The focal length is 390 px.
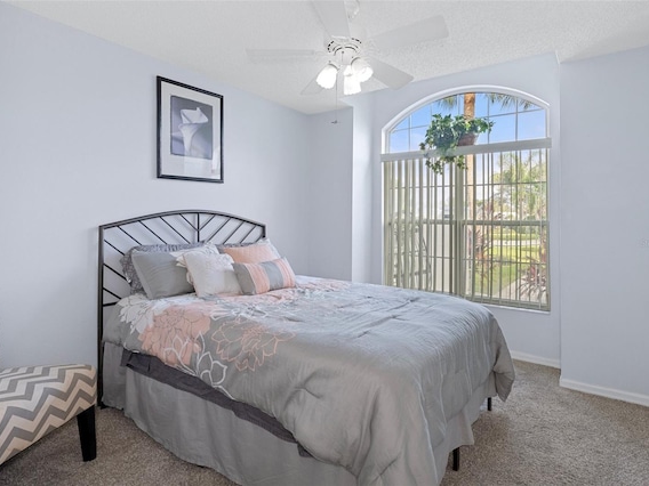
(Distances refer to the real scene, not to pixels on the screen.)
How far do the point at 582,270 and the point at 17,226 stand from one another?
4.02 metres

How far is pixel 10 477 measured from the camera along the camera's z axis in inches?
75.5

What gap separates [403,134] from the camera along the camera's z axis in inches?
187

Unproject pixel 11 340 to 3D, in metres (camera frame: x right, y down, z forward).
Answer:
(-1.95, 0.61, 2.42)

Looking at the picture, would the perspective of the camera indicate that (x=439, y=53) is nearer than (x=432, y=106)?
Yes

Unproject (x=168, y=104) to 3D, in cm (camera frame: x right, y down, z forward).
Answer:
(-129, -114, 323)

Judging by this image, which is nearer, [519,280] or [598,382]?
[598,382]

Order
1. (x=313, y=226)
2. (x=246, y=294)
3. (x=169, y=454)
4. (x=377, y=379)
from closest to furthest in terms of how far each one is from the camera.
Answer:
1. (x=377, y=379)
2. (x=169, y=454)
3. (x=246, y=294)
4. (x=313, y=226)

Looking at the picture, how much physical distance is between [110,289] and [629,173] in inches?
155

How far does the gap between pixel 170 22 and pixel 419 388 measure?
8.69ft

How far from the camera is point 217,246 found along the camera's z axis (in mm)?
3356

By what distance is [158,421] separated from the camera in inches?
90.5

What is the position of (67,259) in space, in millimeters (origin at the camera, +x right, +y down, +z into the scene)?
(-1760, 114, 2664)

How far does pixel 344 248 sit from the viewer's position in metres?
4.54

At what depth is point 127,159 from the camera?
2.99 m

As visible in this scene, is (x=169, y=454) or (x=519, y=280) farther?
(x=519, y=280)

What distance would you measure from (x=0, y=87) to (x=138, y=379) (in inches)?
77.5

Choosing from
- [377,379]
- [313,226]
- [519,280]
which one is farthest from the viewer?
[313,226]

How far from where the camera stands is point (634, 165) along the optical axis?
9.64 ft

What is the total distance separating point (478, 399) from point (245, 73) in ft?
10.2

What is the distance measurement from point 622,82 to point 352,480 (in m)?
3.31

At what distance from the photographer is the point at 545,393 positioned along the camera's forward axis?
3096 mm

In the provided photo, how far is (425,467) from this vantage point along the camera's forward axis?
143 cm
